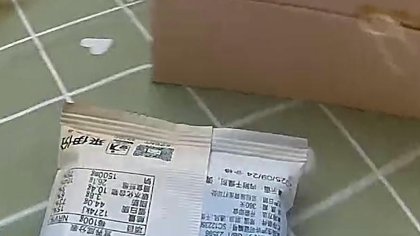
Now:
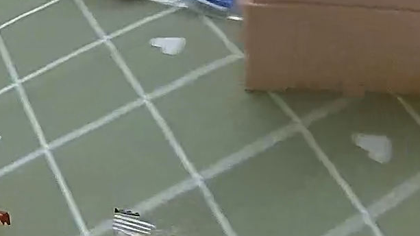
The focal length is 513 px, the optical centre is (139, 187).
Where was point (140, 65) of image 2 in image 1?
[64, 62]
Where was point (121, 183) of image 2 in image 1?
[32, 175]
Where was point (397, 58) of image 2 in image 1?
[326, 68]
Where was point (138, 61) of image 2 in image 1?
[62, 58]
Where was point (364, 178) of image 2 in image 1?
hidden
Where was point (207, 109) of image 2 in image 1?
[128, 109]
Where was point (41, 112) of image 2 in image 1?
out of view
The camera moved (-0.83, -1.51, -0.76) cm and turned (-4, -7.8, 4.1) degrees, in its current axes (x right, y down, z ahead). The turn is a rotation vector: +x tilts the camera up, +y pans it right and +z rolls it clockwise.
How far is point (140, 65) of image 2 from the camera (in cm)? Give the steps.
Match in image 1: (64, 62)
Lens distortion: small
Corrected for the turn = (64, 62) rotated by (4, 7.8, -4.1) degrees = (124, 28)
Disparity in y = 28 − 65 = -37 px
Pixels from centre = 28 − 187 = -159 px
Depth = (focal length × move down − pixels from centre × move ahead) / disparity = (513 × (-1.51) − (-159) × (-0.76)) / (-37) = (-774.63 − 120.84) / (-37) = -895.47 / (-37) = 24.2 cm
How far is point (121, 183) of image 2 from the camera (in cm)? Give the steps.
Match in image 1: (32, 175)
Lens distortion: small
Corrected for the turn = (32, 175) rotated by (4, 7.8, -4.1) degrees = (101, 145)
Disparity in y = 145 − 183 = -38 px
Pixels from centre = 145 − 187 = -42 px
Depth = (focal length × move down − pixels from centre × move ahead) / disparity = (513 × (-1.51) − (-42) × (-0.76)) / (-38) = (-774.63 − 31.92) / (-38) = -806.55 / (-38) = 21.2 cm
